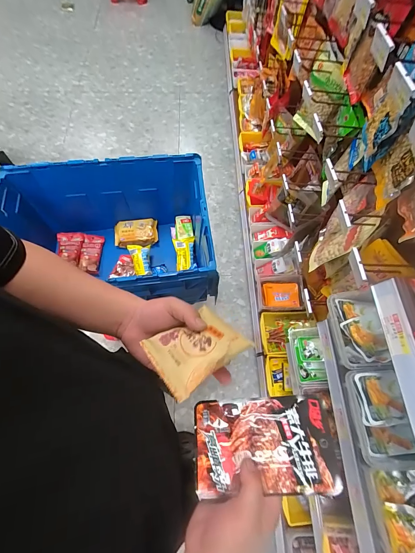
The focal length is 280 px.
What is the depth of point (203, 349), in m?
0.310
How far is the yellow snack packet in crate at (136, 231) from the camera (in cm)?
101.7
